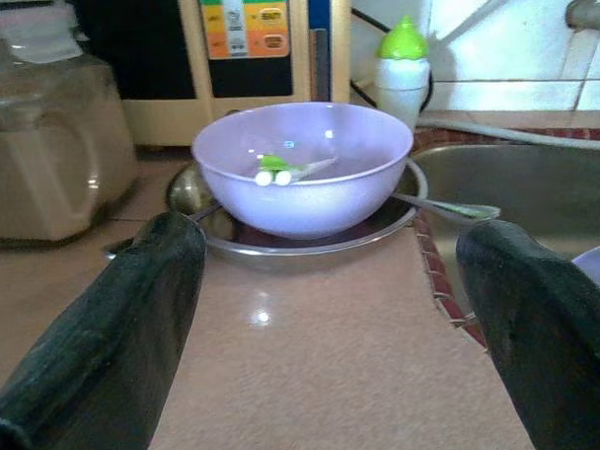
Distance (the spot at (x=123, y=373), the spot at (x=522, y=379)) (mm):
69
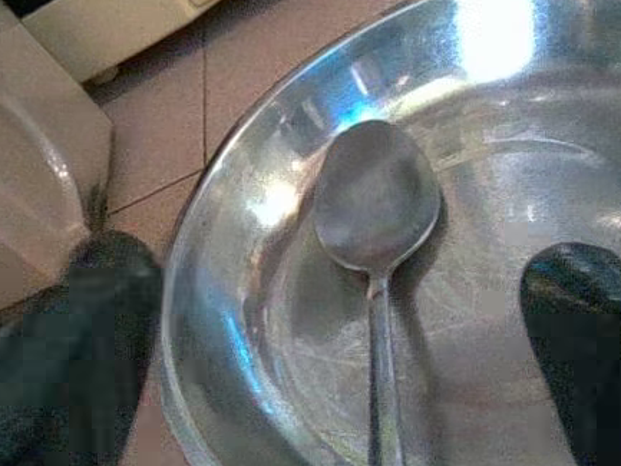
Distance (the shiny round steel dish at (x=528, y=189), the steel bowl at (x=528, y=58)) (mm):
44
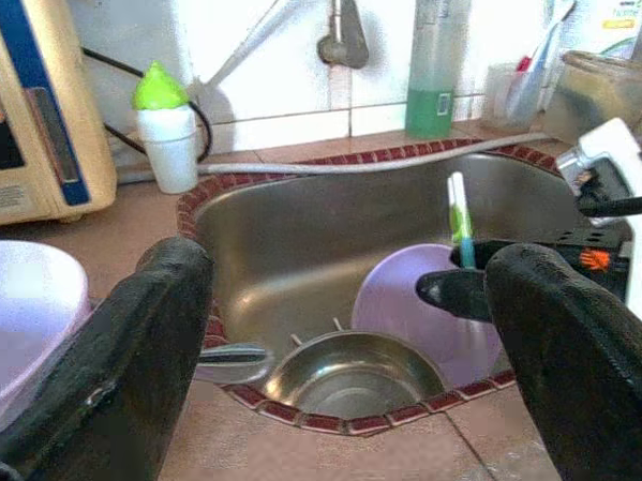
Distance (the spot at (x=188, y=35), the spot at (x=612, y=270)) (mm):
449
